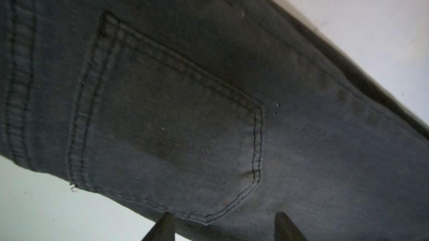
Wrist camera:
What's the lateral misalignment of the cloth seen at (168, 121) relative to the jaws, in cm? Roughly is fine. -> 4cm to the left.
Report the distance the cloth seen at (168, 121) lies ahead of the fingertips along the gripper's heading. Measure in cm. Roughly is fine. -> 4cm.
